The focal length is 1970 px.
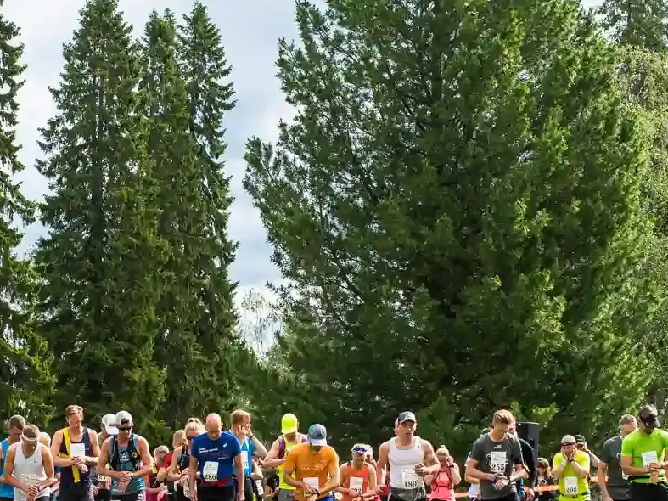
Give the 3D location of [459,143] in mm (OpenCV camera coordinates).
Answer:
(2464, -2090, 38671)

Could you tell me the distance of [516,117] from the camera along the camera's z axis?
125ft

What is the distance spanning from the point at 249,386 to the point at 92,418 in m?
18.9

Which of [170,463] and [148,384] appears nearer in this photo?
[170,463]

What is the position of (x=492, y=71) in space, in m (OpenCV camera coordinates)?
(3.10, -3.49, 38.54)

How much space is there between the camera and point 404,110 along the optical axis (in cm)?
3939

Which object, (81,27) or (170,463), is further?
(81,27)

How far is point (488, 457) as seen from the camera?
1946 cm

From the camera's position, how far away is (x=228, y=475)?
19.7m

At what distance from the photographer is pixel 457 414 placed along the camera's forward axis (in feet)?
122

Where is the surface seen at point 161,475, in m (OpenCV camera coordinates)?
(-1.94, 2.52, 22.08)

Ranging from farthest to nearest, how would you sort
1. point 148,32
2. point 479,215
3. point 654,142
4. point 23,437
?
point 148,32, point 654,142, point 479,215, point 23,437

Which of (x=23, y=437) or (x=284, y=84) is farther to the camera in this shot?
(x=284, y=84)

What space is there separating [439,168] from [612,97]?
4250 millimetres

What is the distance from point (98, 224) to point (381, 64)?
20.7 metres

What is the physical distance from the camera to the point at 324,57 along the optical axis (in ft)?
132

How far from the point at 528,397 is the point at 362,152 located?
240 inches

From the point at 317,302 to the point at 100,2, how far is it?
71.2 feet

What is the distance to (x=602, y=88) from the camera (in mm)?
40522

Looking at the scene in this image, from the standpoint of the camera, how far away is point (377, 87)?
1541 inches

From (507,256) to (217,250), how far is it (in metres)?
25.5

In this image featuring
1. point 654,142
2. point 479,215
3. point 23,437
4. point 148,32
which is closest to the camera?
point 23,437

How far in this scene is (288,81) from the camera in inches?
1596
